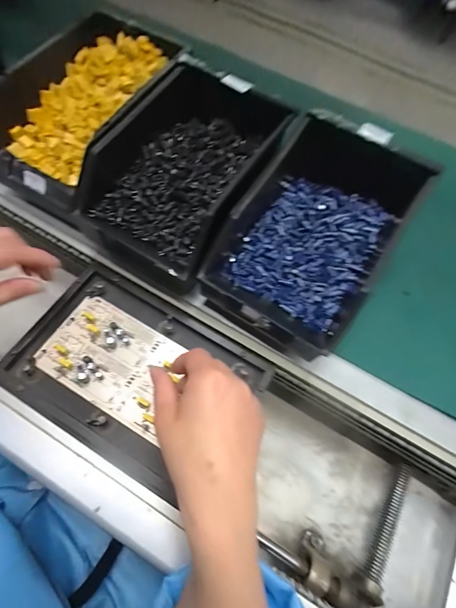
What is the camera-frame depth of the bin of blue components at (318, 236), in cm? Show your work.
Edge pixels: (366, 138), (257, 327)
Physical span across the line of sight ≈ 25.1 cm
Apparent span = √((366 - 257)² + (327 - 138)²) = 218 px
Focal length ≈ 300 px
Distance = focal length × physical span / apparent span = 300 × 25.1 / 218 = 34.5 cm
